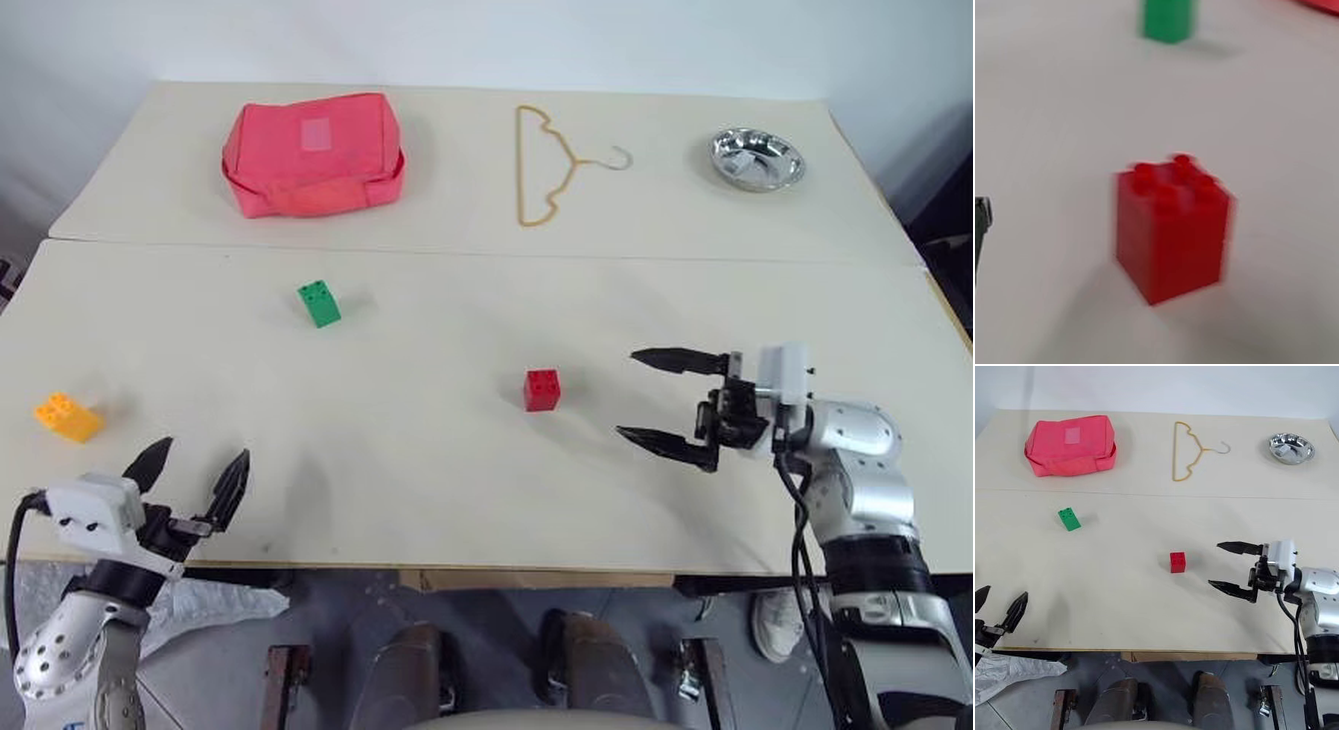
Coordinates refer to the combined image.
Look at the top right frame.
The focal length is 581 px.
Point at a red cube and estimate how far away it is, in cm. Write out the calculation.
Pixel: (1172, 229)
Edge pixels: (1173, 299), (1176, 155)
Apparent span = sqrt((1176 - 1173)^2 + (299 - 155)^2) = 144 px
Physical span ≈ 5.0 cm
Depth = focal length * physical span / apparent span = 581 * 5.0 / 144 = 20.2 cm
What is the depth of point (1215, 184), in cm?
19.4
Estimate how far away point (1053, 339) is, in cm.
18.2
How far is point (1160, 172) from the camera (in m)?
0.205
